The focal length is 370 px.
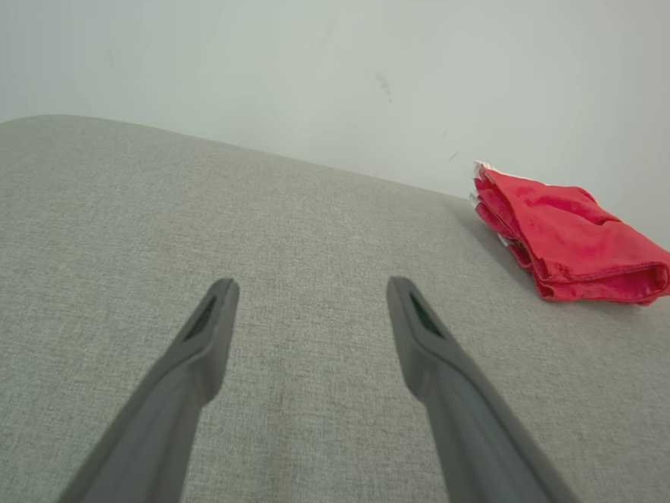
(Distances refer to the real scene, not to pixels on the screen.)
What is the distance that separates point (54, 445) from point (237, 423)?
7.2 cm

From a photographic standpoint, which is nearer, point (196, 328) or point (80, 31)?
point (196, 328)

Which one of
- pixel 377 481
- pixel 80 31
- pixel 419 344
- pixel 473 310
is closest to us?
pixel 419 344

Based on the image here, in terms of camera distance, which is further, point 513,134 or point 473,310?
point 513,134

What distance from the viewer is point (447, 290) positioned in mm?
275

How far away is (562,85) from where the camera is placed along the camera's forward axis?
0.598 meters

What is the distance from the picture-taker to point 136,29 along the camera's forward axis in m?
0.503

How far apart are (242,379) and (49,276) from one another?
0.123m

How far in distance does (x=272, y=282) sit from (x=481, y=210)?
0.228 m

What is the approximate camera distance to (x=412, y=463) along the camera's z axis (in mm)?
177

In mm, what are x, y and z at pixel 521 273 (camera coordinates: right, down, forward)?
(155, 17, 325)

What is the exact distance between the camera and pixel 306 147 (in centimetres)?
61.8

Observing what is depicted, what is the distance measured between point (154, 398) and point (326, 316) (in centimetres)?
16.2

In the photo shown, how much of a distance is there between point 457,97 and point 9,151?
0.588 meters

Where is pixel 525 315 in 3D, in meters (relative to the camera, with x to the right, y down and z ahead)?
(0.136, 0.045, 0.280)

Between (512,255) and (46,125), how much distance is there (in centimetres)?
48.2

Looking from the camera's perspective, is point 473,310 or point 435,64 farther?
point 435,64

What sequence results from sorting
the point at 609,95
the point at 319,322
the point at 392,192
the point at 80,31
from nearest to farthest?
the point at 319,322 < the point at 392,192 < the point at 80,31 < the point at 609,95

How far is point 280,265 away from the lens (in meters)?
0.249

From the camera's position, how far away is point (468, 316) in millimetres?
261

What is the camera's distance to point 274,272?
0.242 m

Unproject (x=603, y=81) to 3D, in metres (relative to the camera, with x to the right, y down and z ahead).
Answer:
(0.426, -0.270, 0.598)

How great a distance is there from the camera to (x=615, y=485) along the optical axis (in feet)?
0.659
